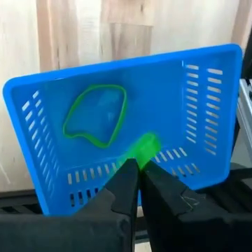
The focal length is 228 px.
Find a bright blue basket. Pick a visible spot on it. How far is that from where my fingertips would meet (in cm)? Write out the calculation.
Where the fingertips would meet: at (139, 167), depth: about 11.0 cm
Bright blue basket: at (32, 140), depth: about 15.0 cm
Ahead = object depth - fingertip depth = 15.0 - 11.0 = 4.0 cm
Right of the fingertips: about -6.7 cm
Down from the fingertips: about -1.1 cm
Total distance = sqrt(ahead^2 + right^2 + down^2) = sqrt(4.0^2 + (-6.7)^2 + (-1.1)^2) = 7.9 cm
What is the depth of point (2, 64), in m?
0.170
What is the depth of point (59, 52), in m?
0.177
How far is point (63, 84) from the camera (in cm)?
18.5
